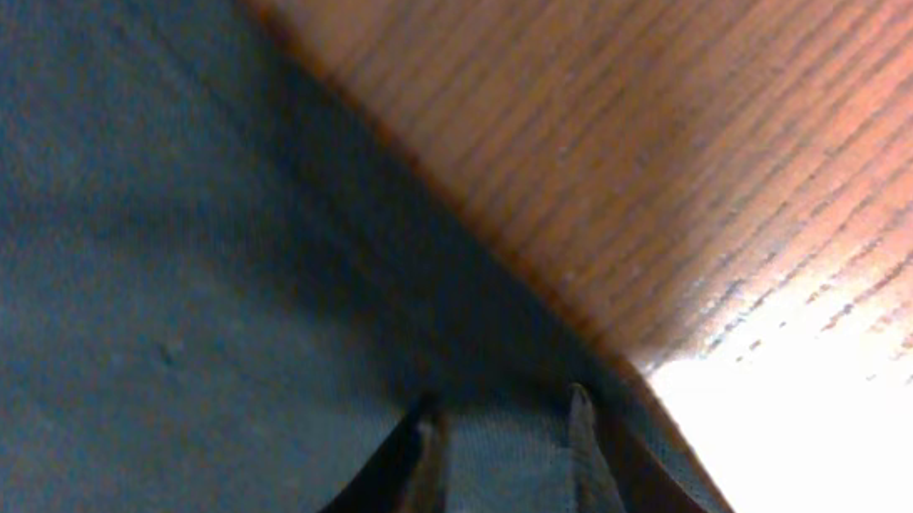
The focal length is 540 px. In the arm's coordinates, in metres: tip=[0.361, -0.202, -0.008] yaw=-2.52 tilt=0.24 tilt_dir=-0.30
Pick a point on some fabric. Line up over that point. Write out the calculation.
Fabric: pixel (238, 289)
Where the gripper would land: (510, 414)
Error right in the picture ~ -0.051 m
Error up in the picture ~ 0.021 m
Picture right, in the arm's axes = (cos(yaw), sin(yaw)) = (cos(-2.52), sin(-2.52)) = (-0.813, -0.582)
Picture up, in the arm's axes = (-sin(yaw), cos(yaw)) = (0.582, -0.813)
Move = error right * picture right + error up * picture up = -0.051 * (-0.813, -0.582) + 0.021 * (0.582, -0.813) = (0.054, 0.013) m
Target = tip + move = (0.361, -0.202) + (0.054, 0.013) = (0.415, -0.189) m
Distance to move = sqrt(0.054**2 + 0.013**2) = 0.056 m
Lined up before moving (within 0.02 m)? 0.056 >= 0.02, so no
